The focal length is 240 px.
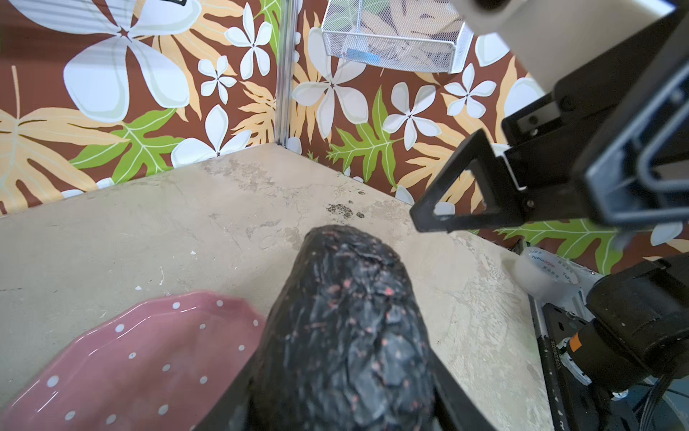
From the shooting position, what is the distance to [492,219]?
15.8 cm

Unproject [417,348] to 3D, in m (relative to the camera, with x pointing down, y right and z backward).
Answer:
(0.033, 0.019, -0.063)

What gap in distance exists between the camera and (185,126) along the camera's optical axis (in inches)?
20.89

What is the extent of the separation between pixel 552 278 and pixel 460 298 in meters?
0.165

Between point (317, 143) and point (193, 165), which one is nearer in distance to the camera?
point (193, 165)

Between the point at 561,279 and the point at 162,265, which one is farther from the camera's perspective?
the point at 561,279

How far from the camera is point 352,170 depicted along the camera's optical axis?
73.5 cm

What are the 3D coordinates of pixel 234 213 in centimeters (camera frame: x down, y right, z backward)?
(0.1, -19.4, -43.2)

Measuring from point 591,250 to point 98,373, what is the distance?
804 millimetres

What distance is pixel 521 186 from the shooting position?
0.165 metres

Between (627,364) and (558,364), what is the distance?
65mm

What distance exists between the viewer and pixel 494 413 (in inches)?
10.25

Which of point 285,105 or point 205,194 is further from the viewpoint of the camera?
point 285,105

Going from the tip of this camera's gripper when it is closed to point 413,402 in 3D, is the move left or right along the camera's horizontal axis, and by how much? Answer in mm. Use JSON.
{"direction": "right", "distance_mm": 18}

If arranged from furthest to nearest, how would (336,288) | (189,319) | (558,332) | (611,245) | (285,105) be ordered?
(285,105) → (611,245) → (558,332) → (189,319) → (336,288)

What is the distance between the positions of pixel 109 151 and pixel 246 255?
0.327 metres

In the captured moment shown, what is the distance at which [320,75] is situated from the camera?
67.1 cm

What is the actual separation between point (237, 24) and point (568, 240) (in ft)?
2.823

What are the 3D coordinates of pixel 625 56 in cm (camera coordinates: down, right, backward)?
(-5.9, 11.3, -9.7)

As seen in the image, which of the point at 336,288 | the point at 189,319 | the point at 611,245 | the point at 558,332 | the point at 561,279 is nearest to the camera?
the point at 336,288

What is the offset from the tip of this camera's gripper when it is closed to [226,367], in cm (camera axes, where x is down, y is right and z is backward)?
(8.8, -11.1, -13.8)

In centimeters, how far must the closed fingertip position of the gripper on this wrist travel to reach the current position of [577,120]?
15.5

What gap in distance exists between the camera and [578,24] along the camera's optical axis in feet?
0.355

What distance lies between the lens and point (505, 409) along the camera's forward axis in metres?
0.266

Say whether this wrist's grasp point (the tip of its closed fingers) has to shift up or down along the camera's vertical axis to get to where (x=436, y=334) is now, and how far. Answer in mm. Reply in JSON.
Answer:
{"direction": "down", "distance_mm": 101}

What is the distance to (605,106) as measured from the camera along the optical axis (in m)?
0.107

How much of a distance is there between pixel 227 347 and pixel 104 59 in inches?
18.15
